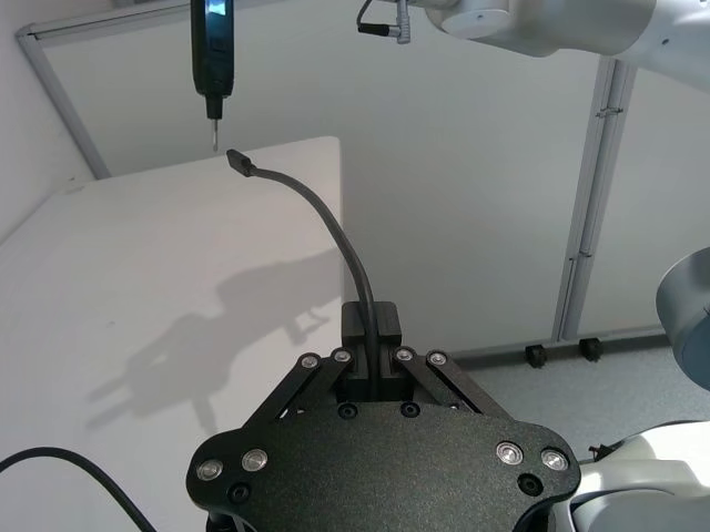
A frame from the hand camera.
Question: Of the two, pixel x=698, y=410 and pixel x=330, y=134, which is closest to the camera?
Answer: pixel x=330, y=134

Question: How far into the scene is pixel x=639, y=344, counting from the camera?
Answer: 129.5 cm

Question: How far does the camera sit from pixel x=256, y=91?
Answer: 77.8 cm

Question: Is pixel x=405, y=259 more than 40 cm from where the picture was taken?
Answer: yes

